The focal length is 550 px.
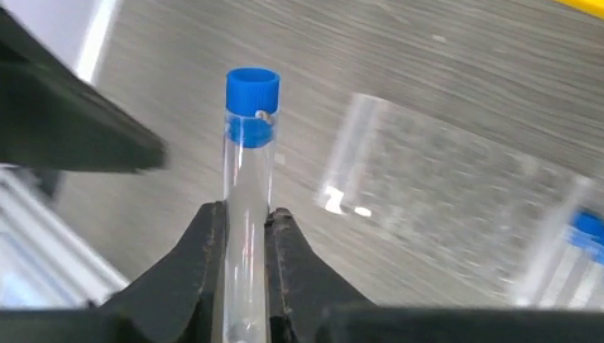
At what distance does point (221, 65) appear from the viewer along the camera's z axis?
42.5cm

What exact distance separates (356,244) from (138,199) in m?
0.208

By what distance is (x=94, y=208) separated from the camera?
503 mm

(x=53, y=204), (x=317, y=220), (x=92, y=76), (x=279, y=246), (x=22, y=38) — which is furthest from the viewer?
(x=53, y=204)

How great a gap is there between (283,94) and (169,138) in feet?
0.381

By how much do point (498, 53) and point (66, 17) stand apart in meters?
0.420

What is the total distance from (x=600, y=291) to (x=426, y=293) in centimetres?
9.4

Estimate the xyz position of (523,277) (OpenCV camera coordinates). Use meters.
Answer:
(0.123, 0.059, 0.320)

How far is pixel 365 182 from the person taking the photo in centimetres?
36.7

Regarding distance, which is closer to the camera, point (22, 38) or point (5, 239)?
point (22, 38)

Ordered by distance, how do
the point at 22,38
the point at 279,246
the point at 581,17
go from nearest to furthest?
the point at 279,246, the point at 22,38, the point at 581,17

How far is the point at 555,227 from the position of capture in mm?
311

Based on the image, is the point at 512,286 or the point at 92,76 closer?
the point at 512,286

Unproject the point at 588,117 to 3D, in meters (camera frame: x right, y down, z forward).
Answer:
(0.153, -0.030, 0.306)

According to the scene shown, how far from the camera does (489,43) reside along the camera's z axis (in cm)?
32.9

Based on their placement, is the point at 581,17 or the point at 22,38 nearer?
the point at 22,38

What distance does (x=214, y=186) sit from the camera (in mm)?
431

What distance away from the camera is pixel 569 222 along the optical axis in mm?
307

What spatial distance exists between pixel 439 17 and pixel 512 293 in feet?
0.554

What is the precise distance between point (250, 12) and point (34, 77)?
0.848ft

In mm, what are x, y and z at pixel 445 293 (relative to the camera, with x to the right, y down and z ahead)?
(87, 74, 346)

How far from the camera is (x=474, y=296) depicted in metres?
0.337

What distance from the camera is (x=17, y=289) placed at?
563 mm
